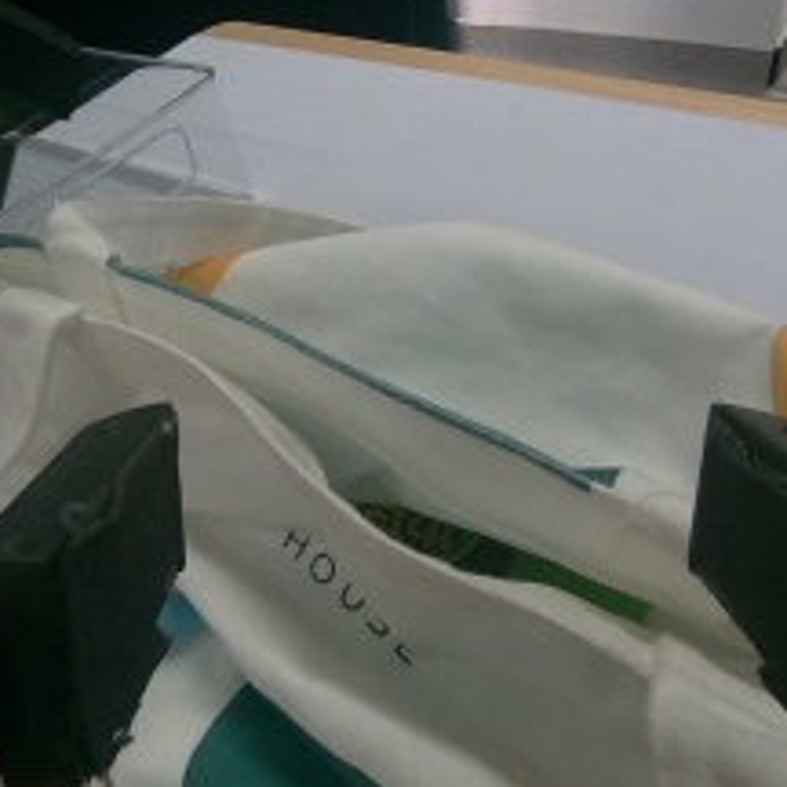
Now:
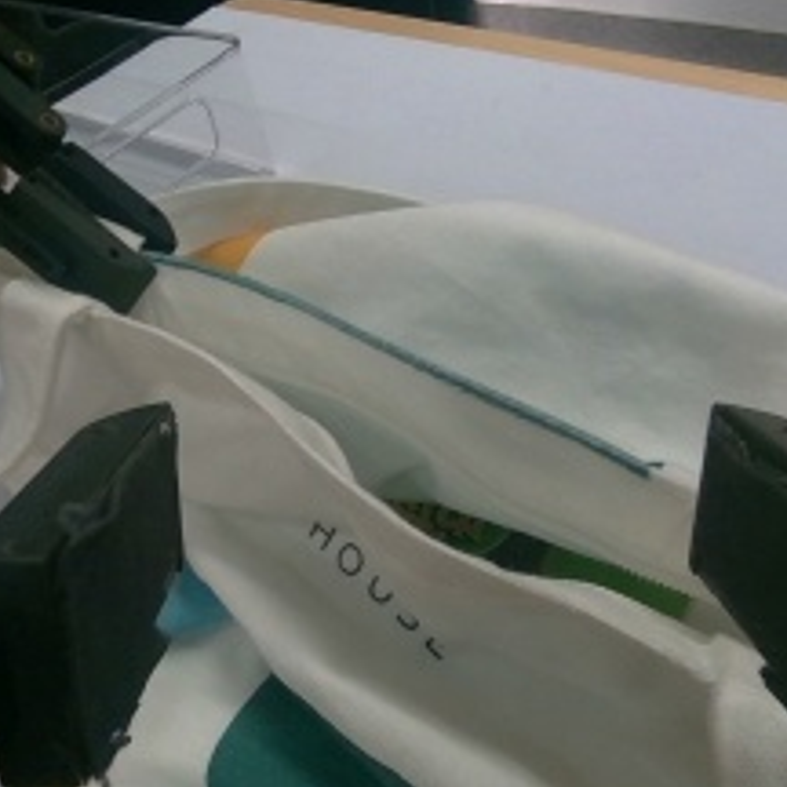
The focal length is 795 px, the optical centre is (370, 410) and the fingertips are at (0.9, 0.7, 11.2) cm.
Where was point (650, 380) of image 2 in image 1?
[609, 391]
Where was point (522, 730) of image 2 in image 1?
[482, 729]
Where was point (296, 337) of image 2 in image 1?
[267, 353]
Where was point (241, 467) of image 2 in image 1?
[220, 473]
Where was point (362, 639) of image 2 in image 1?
[334, 645]
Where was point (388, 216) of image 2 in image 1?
[355, 237]
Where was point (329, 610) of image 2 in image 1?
[302, 617]
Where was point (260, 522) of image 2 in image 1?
[236, 531]
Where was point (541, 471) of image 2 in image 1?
[497, 480]
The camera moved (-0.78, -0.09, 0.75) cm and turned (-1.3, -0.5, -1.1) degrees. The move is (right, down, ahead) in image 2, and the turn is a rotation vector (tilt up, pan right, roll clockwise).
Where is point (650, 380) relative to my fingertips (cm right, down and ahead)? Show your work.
In image 1: (609, 391)
Lens distortion: small
Without the rotation = (609, 391) rotated by (1.3, 0.5, 1.1) degrees = (617, 378)
Disparity in x = 617 - 650 = -33 px
Pixels from centre = 617 - 370 = 247 px
Depth = (focal length · move right - pixels from centre · move ahead) / disparity = (795 · (-0.78) - 247 · 0.75) / (-33) = (-620.1 - 185.25) / (-33) = -805.35 / (-33) = 24.4 cm
Right of the camera = (x - centre x) · depth / focal length = (650 - 370) · 24.4 / 795 = 8.6 cm
Down from the camera = (y - centre y) · depth / focal length = (380 - 410) · 24.4 / 795 = -0.9 cm
Offset = (right, down, depth) - fingertips = (8.6, -0.9, 24.4) - (0.9, 0.7, 11.2) = (7.7, -1.6, 13.2) cm
Is that point where the fingertips would close? no
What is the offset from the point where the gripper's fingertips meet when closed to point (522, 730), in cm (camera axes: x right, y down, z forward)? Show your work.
In image 1: (482, 729)
Lens distortion: small
Without the rotation = (482, 729) rotated by (1.3, 0.5, 1.1) degrees = (482, 711)
Disparity in x = 482 - 522 = -40 px
Pixels from centre = 482 - 370 = 112 px
Depth = (focal length · move right - pixels from centre · move ahead) / disparity = (795 · (-0.78) - 112 · 0.75) / (-40) = (-620.1 - 84) / (-40) = -704.1 / (-40) = 17.6 cm
Right of the camera = (x - centre x) · depth / focal length = (522 - 370) · 17.6 / 795 = 3.4 cm
Down from the camera = (y - centre y) · depth / focal length = (730 - 410) · 17.6 / 795 = 7.1 cm
Offset = (right, down, depth) - fingertips = (3.4, 7.1, 17.6) - (0.9, 0.7, 11.2) = (2.5, 6.4, 6.4) cm
Is that point where the fingertips would close? no
